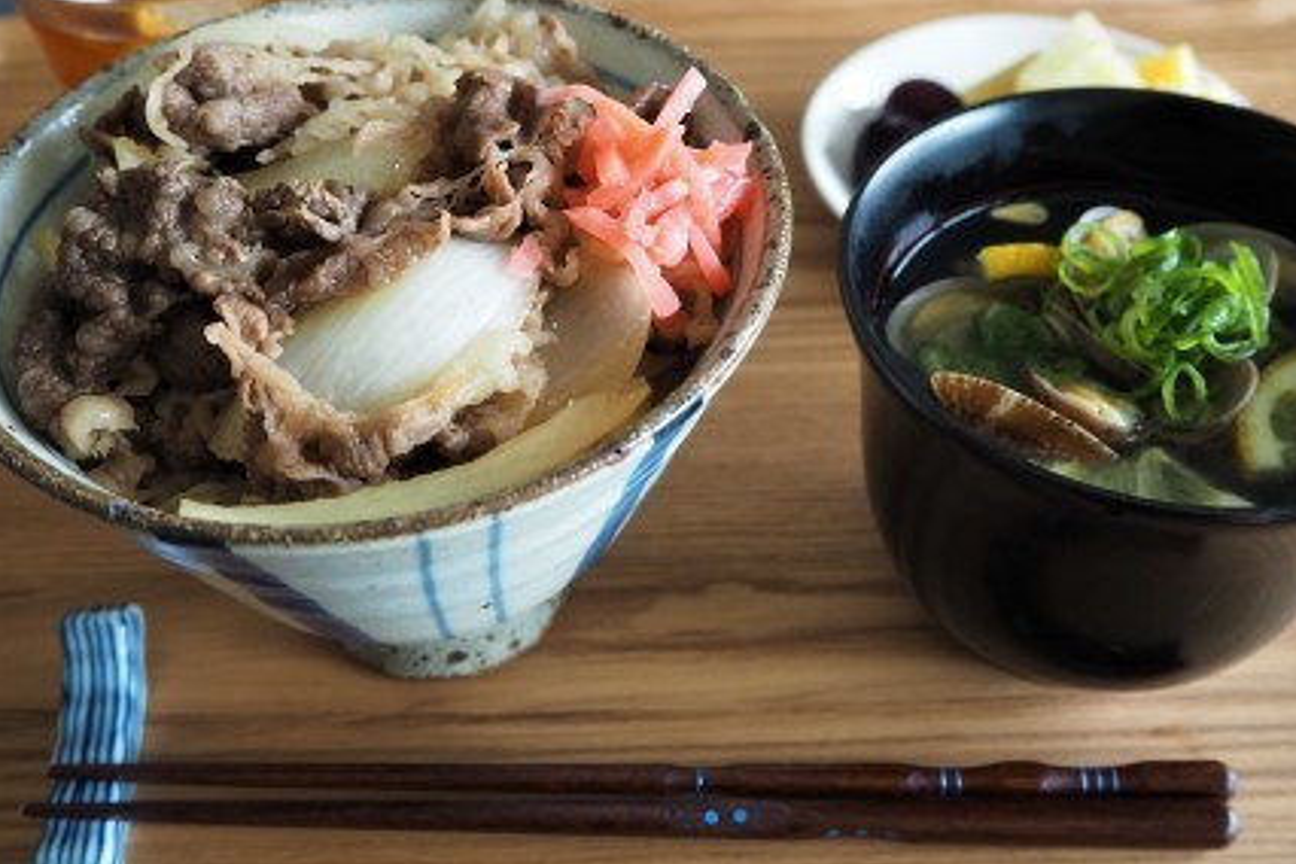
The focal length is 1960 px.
how far away is the beef bowl dish seen at (366, 305) from the blue striped bowl seen at (390, 561)
Round it. Tell me briefly.

Estimated: 2 inches.

how far away is the small white dish seen at (920, 59) from the pair of chopsticks seen at (701, 798)
Round it. Tell me briefly.

Estimated: 10 inches.

how far away is the brown chopstick seen at (719, 822) from the surface at (841, 658)
Round it. Tell me briefly.

Estimated: 2 inches.

how far away is the surface at (56, 579) from the cooked onion slice seen at (454, 479)
Round it. Tell me briefly.

Estimated: 5 inches.

how far away is the surface at (847, 862) from the surface at (500, 147)
Round it. Tell me briefly.

Estimated: 6 inches.

How far is the cooked onion slice seen at (454, 479) from where the picture was taken? Round it. Tell me briefly.

About 13 inches.

Depth estimate for the beef bowl dish seen at (366, 305), please. Round it. Tell me briefly.

The camera is 13 inches from the beef bowl dish seen at (366, 305).

